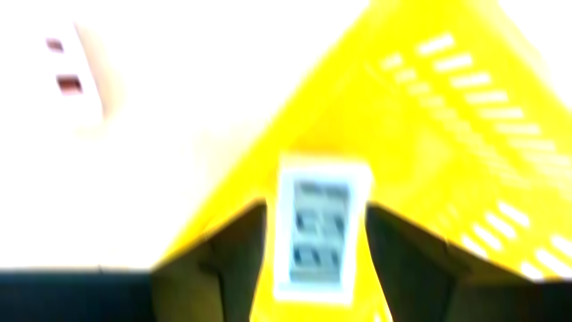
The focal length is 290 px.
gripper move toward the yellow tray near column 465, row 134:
5.6 centimetres to the right, then 2.9 centimetres up, then 0.9 centimetres forward.
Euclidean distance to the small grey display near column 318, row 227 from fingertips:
1.0 centimetres.
